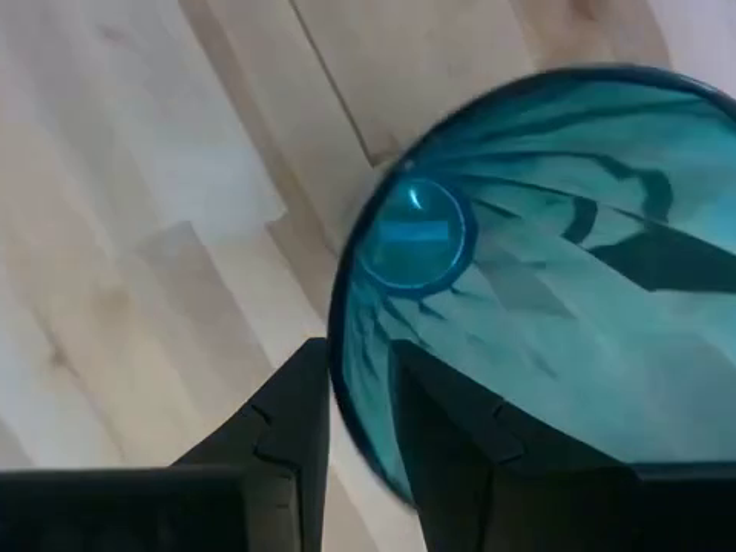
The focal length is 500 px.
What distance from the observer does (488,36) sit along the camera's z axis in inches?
9.42

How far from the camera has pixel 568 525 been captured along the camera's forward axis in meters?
0.049

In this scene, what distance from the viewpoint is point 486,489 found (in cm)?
6.5

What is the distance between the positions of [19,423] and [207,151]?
166mm

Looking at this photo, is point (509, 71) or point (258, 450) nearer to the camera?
point (258, 450)

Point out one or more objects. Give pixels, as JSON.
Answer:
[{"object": "teal cup", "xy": [571, 292]}]

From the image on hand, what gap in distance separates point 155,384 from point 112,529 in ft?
0.750

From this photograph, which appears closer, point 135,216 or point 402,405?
point 402,405

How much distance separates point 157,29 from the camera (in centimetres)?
21.5

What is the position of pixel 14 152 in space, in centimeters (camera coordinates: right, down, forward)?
(-16.4, -5.8, 21.6)

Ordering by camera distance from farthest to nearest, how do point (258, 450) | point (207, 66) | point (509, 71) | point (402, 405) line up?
point (509, 71) → point (207, 66) → point (402, 405) → point (258, 450)

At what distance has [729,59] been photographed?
0.253 meters

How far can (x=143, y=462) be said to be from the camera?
24.4 cm

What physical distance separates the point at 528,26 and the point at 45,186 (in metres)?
0.239

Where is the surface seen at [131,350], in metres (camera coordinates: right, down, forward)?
(-0.118, 0.037, 0.238)

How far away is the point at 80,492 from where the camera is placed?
0.107 feet

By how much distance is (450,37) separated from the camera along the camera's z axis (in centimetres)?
23.6

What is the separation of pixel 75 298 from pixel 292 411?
0.680ft
